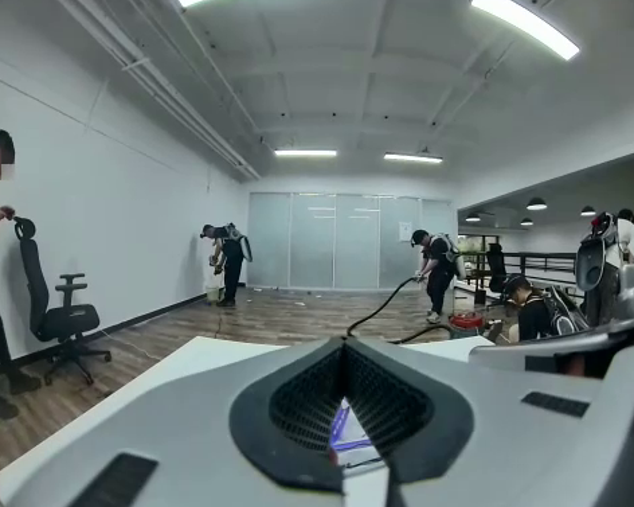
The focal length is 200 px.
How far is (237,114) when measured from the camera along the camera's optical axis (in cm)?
321.4

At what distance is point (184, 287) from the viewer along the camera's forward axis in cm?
298.7

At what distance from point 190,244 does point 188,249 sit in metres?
0.092

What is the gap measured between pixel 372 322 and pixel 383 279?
207.5cm

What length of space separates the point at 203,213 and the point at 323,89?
2994 mm

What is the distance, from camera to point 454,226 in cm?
436.0

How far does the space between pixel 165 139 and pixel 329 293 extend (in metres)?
3.971

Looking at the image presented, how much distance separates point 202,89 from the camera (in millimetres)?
2412

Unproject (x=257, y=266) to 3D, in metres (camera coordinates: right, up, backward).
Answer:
(-1.397, -0.319, -4.695)

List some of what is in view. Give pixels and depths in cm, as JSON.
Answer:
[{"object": "pack", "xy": [352, 425], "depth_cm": 22.3}]

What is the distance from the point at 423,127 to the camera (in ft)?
10.963

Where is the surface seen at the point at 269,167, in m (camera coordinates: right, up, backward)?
(-1.198, 2.090, -4.693)

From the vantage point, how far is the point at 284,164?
466.7 centimetres

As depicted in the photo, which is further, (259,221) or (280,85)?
(259,221)

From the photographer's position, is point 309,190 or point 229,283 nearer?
point 229,283

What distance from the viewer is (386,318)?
273.9 cm

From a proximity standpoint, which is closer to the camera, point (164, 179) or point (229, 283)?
point (164, 179)

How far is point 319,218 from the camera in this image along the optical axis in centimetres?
460.9
